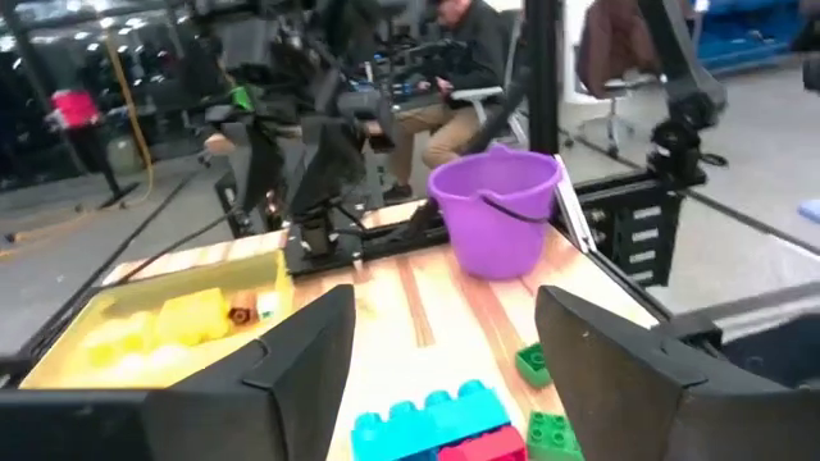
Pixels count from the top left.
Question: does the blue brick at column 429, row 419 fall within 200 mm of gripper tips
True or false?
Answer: False.

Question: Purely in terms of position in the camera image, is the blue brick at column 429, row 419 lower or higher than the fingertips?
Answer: Lower.

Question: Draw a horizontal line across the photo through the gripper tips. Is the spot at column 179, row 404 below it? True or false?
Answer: True.

